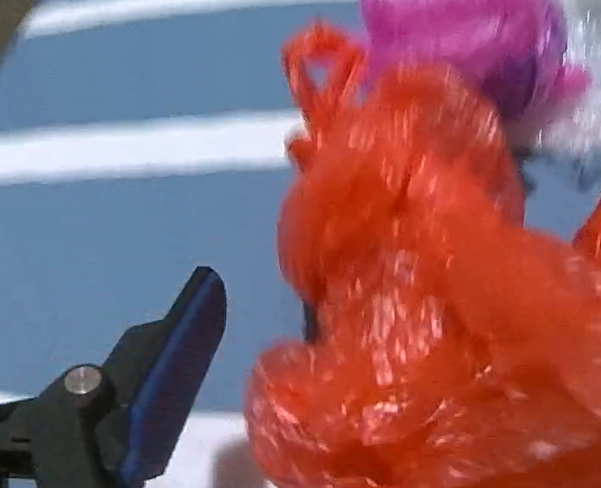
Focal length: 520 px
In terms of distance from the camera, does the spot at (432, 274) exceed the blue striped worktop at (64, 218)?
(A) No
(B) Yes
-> A
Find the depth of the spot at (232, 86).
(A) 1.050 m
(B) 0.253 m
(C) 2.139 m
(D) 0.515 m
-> B
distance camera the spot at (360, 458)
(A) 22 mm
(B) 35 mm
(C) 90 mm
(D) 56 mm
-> C
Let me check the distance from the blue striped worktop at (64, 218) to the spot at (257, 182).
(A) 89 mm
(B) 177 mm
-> A
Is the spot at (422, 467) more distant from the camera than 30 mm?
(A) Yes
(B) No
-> A
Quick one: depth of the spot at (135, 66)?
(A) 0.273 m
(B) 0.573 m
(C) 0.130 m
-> A
